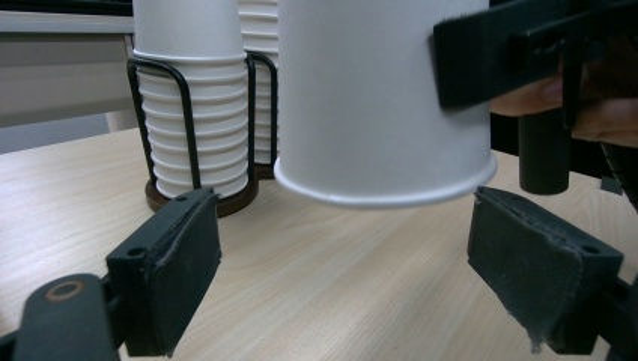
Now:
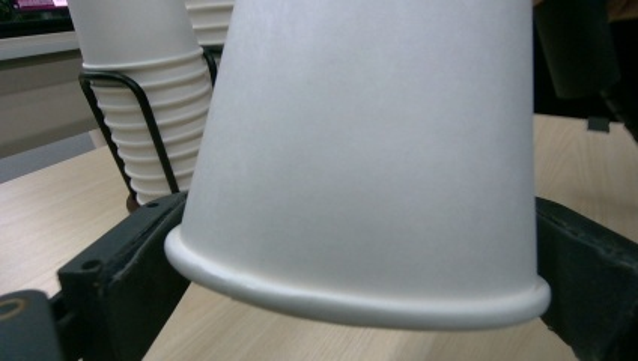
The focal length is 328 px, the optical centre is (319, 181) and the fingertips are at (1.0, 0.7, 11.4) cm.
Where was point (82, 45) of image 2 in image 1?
[137, 33]
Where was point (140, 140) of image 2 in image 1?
[173, 130]
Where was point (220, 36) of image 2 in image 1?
[263, 44]
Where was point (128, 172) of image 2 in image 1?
[154, 158]
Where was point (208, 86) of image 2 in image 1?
[245, 89]
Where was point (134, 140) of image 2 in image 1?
[167, 129]
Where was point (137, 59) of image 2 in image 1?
[186, 54]
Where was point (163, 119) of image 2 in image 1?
[199, 113]
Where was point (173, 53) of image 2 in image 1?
[219, 53]
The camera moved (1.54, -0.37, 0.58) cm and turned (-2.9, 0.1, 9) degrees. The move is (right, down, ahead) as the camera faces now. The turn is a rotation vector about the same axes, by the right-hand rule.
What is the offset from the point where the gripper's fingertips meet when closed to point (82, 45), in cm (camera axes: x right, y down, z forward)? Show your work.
Match in image 1: (137, 33)
Lens distortion: small
Without the rotation = (137, 33) rotated by (2.9, -0.1, -9) degrees = (109, 44)
Disparity in x = 109 - 82 = 27 px
Pixels from centre = 109 - 319 = -210 px
Depth = (focal length * move right - pixels from centre * move ahead) / disparity = (328 * 1.54 - (-210) * 0.58) / 27 = (505.12 - (-121.8)) / 27 = 626.92 / 27 = 23.2 cm
Right of the camera ~ -17.0 cm
Down from the camera ~ -9.7 cm
Offset = (right, down, depth) - fingertips = (-17.0, -9.7, 23.2) - (1.0, 0.7, 11.4) = (-18.0, -10.4, 11.8) cm
Between the fingers? no
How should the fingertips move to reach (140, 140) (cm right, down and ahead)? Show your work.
Match in image 1: (173, 130)
Lens distortion: small
Without the rotation = (173, 130) rotated by (2.9, -0.1, -9) degrees = (164, 137)
Disparity in x = 164 - 140 = 24 px
Pixels from centre = 164 - 319 = -155 px
Depth = (focal length * move right - pixels from centre * move ahead) / disparity = (328 * 1.54 - (-155) * 0.58) / 24 = (505.12 - (-89.9)) / 24 = 595.02 / 24 = 24.8 cm
Right of the camera = (x - centre x) * depth / focal length = (140 - 319) * 24.8 / 328 = -13.5 cm
Down from the camera = (y - centre y) * depth / focal length = (140 - 181) * 24.8 / 328 = -3.1 cm
Offset = (right, down, depth) - fingertips = (-13.5, -3.1, 24.8) - (1.0, 0.7, 11.4) = (-14.5, -3.8, 13.4) cm
Between the fingers? no
